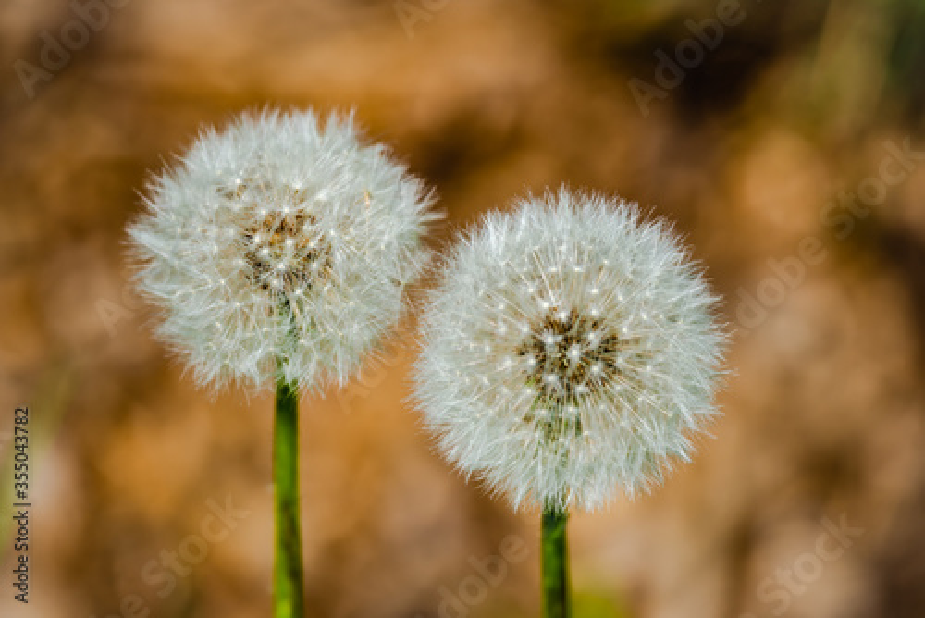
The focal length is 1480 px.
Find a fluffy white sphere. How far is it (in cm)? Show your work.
Pixel: (570, 354)
Opposite edges: (515, 506), (622, 202)
Apparent size = √((622 - 515)² + (506 - 202)²) = 322 px
Actual size ≈ 4.4 cm
Depth = focal length × actual size / apparent size = 1480 × 4.4 / 322 = 20.2 cm
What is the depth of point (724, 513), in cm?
27.3
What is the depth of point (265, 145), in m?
0.217
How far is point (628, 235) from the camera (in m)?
0.208
